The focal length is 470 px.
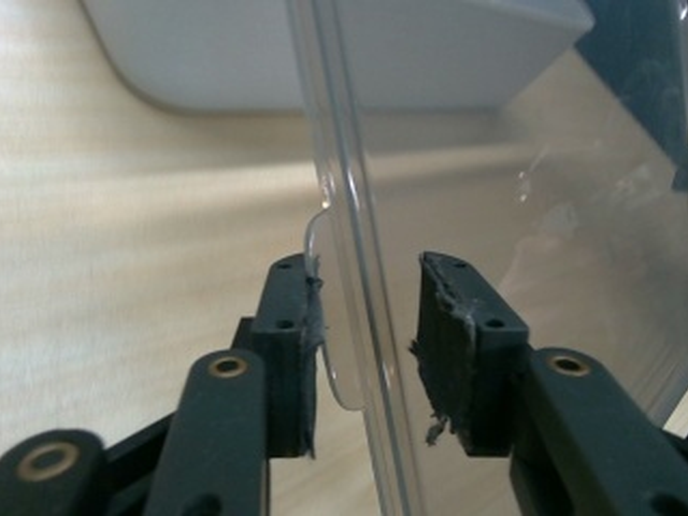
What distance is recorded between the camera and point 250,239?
18.1cm

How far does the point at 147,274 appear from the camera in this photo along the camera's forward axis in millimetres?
150

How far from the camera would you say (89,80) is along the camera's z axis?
180 millimetres

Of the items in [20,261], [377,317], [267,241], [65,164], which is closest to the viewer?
[377,317]

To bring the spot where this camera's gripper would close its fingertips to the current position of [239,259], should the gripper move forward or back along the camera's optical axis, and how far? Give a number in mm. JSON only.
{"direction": "forward", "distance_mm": 60}

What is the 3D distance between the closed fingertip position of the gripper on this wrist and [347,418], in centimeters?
6.9

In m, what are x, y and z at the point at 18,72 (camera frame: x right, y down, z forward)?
(-0.119, -0.068, 0.164)

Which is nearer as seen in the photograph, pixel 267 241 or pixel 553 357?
pixel 553 357

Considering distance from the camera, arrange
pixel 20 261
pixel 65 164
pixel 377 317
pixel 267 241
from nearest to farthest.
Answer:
pixel 377 317 < pixel 20 261 < pixel 65 164 < pixel 267 241

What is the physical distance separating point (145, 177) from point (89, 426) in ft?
0.295

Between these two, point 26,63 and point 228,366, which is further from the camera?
point 26,63

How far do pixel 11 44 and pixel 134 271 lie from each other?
0.343 feet

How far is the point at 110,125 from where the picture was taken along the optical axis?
174 millimetres

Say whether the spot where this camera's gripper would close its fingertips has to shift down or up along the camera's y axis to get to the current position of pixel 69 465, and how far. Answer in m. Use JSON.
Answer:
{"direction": "down", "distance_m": 0.017}

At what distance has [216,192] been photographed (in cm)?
18.4

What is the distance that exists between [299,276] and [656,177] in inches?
10.82

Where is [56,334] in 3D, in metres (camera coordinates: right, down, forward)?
(-0.080, 0.021, 0.126)

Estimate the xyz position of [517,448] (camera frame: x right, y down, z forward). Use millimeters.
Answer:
(28, 31, 76)

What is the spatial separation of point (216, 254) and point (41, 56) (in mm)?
103

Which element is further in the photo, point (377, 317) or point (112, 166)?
point (112, 166)

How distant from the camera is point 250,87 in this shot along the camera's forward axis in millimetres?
196

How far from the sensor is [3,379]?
114 millimetres

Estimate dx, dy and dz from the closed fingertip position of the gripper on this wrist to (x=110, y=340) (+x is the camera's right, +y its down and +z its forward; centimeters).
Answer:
(-7.5, 1.8, 2.0)

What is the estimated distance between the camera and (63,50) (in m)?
0.180

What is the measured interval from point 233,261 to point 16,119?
87mm

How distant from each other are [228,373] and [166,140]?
0.144 m

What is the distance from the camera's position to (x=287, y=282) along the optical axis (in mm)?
92
